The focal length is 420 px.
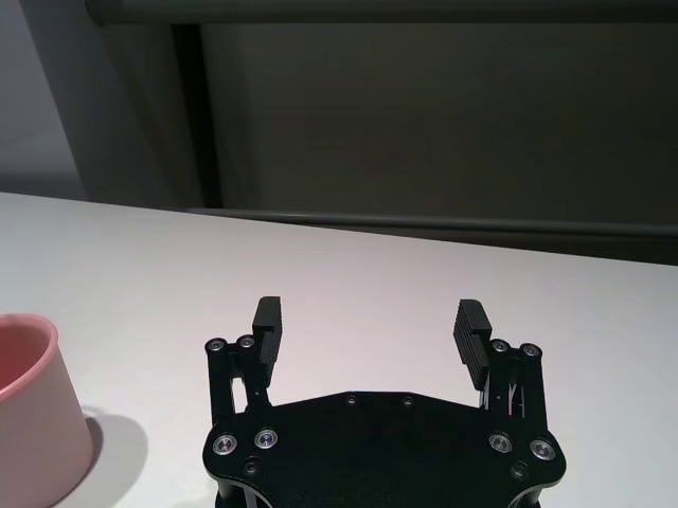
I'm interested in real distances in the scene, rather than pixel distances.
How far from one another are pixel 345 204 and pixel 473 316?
2.724 feet

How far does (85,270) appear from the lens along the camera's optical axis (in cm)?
40.6

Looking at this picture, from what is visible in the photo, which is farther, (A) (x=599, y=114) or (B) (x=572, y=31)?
(A) (x=599, y=114)

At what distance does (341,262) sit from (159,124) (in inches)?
23.58

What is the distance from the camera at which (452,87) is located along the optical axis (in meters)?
0.814

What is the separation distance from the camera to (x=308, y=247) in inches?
17.38

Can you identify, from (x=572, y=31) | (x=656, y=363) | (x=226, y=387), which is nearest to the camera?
(x=226, y=387)

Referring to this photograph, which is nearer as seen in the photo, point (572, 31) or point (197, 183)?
point (572, 31)

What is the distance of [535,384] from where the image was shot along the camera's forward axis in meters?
0.130

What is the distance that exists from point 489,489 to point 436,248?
0.353 m

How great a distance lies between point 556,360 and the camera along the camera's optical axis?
0.296m

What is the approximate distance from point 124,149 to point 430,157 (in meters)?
0.591

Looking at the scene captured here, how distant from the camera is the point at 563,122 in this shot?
0.824 meters

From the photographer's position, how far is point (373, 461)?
0.323ft

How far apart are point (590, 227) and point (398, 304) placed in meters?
0.556

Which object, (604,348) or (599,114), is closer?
(604,348)

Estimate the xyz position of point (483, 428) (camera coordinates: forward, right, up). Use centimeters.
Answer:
(10.8, 3.7, -4.4)

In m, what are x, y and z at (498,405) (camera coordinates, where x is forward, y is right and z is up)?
(0.126, 0.048, -0.045)

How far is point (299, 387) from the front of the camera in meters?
0.278

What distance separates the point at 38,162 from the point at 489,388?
0.702 meters

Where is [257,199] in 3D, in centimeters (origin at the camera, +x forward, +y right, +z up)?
(99.4, -19.9, 14.1)

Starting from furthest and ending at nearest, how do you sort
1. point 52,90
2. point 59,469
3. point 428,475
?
point 52,90, point 59,469, point 428,475

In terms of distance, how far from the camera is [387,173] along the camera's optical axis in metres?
0.922
